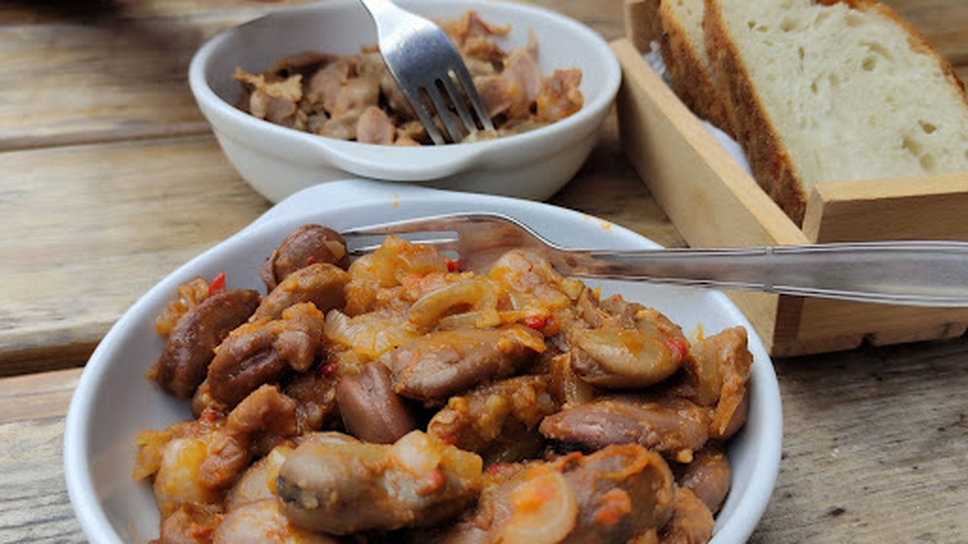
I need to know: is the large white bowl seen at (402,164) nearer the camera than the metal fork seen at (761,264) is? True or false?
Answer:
false
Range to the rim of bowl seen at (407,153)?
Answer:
460 millimeters
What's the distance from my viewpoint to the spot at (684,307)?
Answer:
399 millimeters
